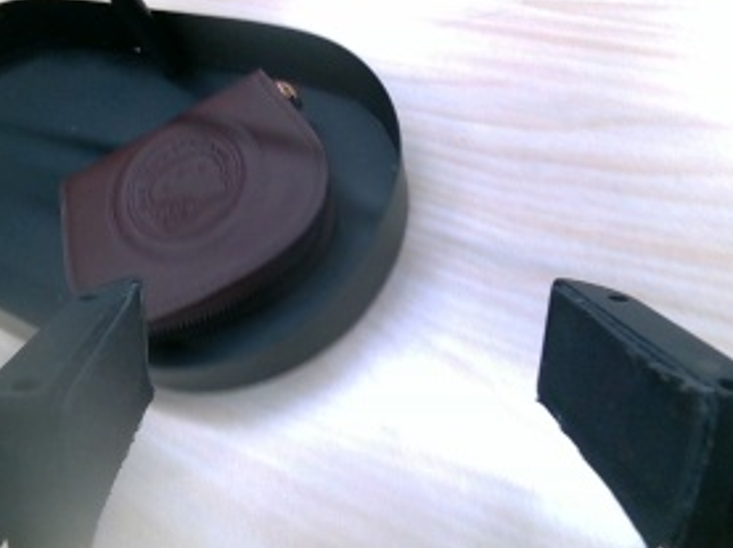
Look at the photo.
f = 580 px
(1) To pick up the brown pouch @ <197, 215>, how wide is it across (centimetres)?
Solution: roughly 10.4 centimetres
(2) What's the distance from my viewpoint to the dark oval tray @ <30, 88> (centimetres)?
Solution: roughly 32.1 centimetres
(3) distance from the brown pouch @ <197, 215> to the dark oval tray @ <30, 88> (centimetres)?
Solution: roughly 17.8 centimetres
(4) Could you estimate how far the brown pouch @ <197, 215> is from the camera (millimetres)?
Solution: roughly 210 millimetres
